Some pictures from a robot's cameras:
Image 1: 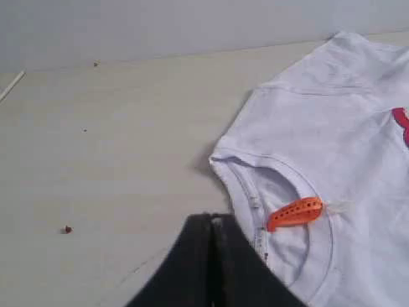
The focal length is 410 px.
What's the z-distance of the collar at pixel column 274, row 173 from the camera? The z-distance from the camera to the collar at pixel column 274, row 173 is 40.8 cm.
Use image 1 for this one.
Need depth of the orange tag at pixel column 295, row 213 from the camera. The orange tag at pixel column 295, row 213 appears at a camera distance of 34.7 cm.
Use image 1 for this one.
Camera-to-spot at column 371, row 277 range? Seen from the camera, the spot at column 371, row 277 lies at a depth of 30.5 cm.
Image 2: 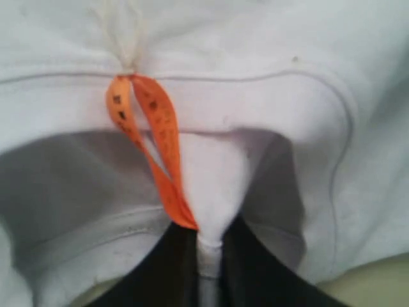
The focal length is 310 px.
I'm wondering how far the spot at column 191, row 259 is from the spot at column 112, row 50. A straight line from the spot at column 112, row 50 to the spot at column 191, row 259 would be 7.3 cm long.
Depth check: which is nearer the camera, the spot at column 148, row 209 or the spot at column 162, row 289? Of the spot at column 148, row 209 and the spot at column 162, row 289, the lower depth value goes to the spot at column 162, row 289.
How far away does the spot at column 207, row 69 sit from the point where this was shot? Seen from the camera, the spot at column 207, row 69 lies at a depth of 11.0 cm.
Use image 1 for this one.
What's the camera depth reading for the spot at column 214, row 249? Along the camera's viewing axis, the spot at column 214, row 249 is 9.6 cm out.
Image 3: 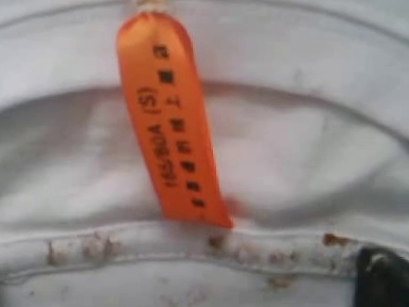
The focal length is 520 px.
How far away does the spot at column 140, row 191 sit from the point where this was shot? The spot at column 140, row 191 appears at a camera distance of 11.7 cm.
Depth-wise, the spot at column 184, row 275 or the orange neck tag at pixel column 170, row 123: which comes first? Between the spot at column 184, row 275 and the orange neck tag at pixel column 170, row 123, the one more in the foreground is the orange neck tag at pixel column 170, row 123.
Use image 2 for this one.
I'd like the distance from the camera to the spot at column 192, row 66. From the lens, the spot at column 192, row 66 is about 10.9 cm away.
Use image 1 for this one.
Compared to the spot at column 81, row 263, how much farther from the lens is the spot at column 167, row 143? The spot at column 167, row 143 is farther from the camera than the spot at column 81, row 263 by 12.7 cm.
